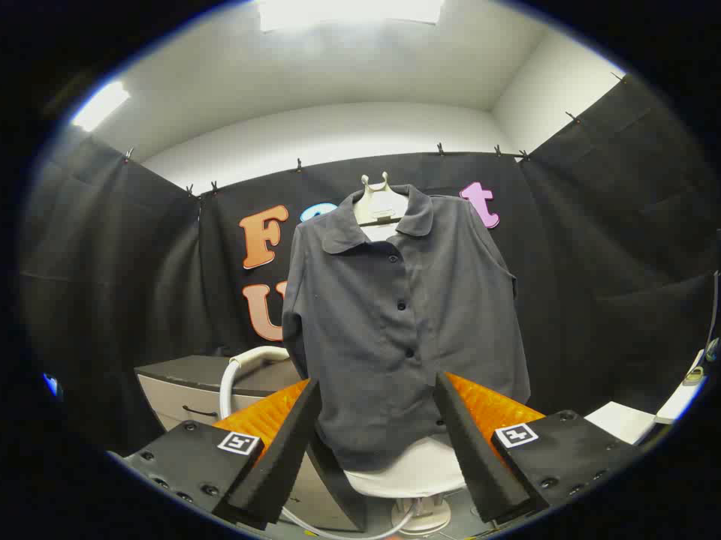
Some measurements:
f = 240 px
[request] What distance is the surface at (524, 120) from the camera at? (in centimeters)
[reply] 135.2
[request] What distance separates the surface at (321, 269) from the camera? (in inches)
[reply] 18.5
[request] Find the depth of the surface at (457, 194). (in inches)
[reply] 45.1
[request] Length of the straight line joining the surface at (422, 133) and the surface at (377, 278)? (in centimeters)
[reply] 175.5
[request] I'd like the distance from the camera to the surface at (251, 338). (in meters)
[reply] 1.175
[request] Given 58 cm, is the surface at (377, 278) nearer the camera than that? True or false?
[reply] True.
